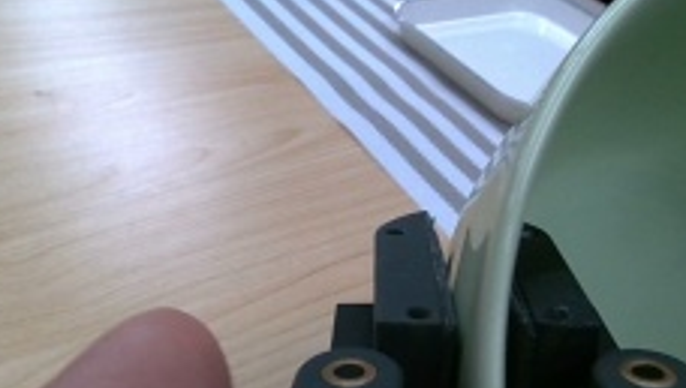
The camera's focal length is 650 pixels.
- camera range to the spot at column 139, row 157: 12.5 inches
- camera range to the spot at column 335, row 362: 2.9 inches
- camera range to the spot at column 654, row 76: 4.7 inches
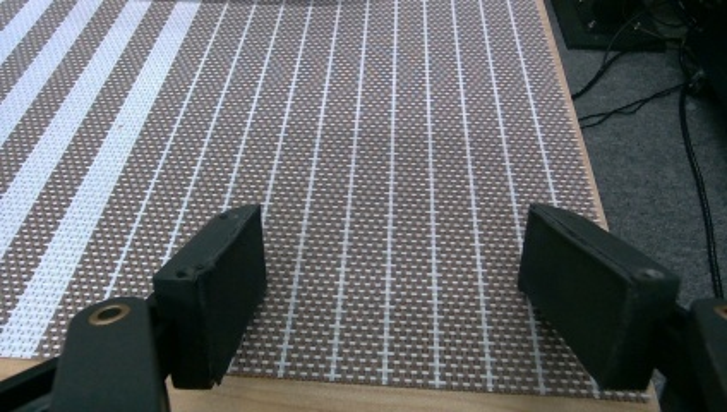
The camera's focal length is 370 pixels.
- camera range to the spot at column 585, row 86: 41.1 inches
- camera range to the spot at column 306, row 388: 3.6 inches
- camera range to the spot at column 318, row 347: 3.8 inches
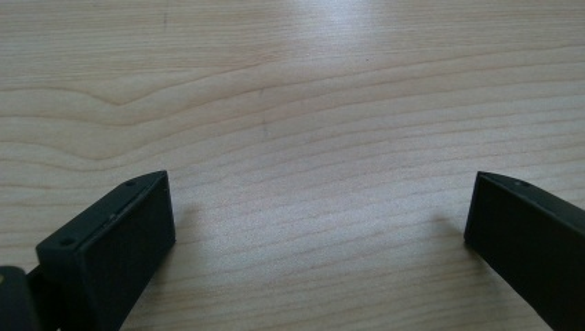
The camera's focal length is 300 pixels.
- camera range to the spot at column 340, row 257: 3.7 inches
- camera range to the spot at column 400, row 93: 4.8 inches
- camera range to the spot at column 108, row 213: 2.5 inches
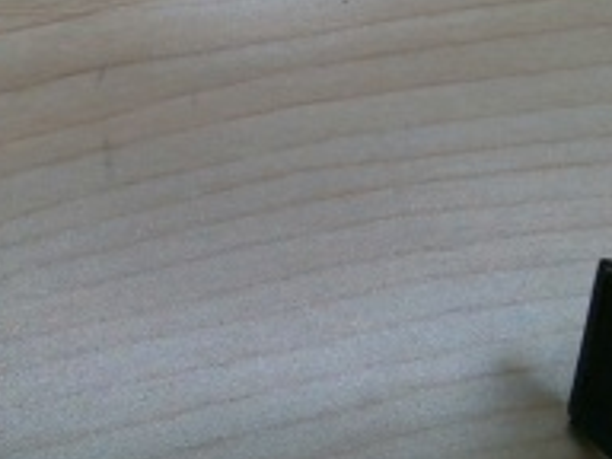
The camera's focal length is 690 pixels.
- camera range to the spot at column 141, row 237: 4.1 inches
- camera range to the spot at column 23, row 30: 4.7 inches
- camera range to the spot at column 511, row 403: 4.1 inches
